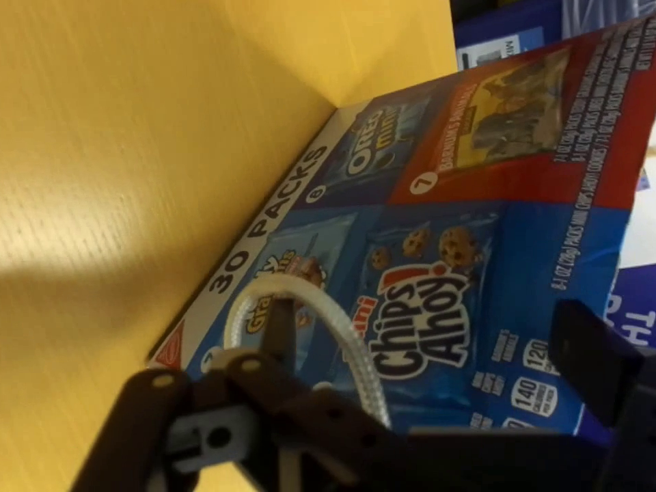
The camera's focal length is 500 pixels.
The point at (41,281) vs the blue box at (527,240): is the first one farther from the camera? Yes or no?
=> yes
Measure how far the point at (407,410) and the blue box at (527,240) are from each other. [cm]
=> 7.5
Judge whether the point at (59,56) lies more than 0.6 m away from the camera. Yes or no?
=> no
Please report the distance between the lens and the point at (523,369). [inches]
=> 6.0
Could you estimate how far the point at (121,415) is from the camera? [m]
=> 0.098
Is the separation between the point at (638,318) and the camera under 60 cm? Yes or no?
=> yes
